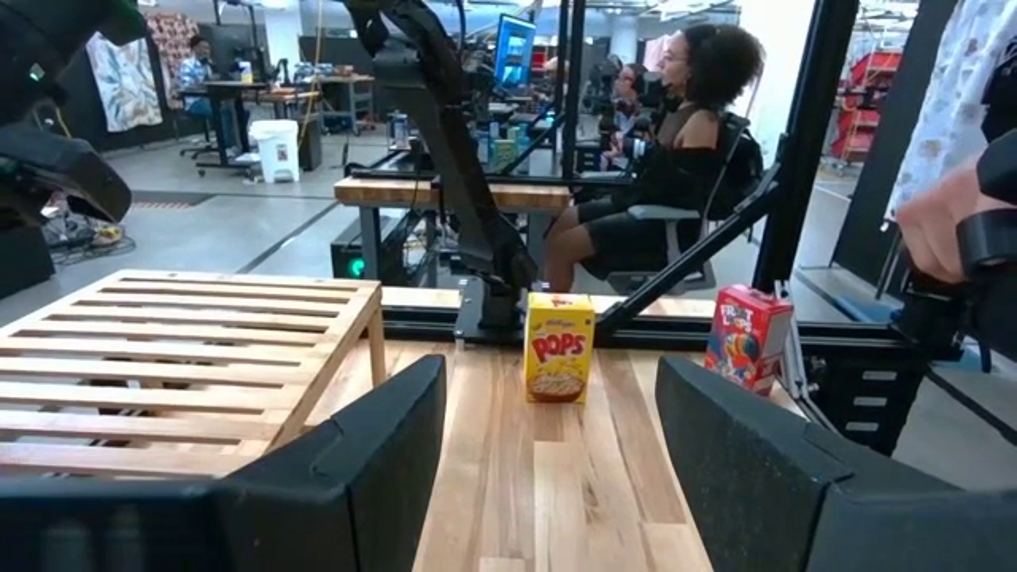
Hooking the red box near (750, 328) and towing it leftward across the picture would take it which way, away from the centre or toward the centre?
toward the centre
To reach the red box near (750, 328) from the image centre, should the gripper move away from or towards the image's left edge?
away from
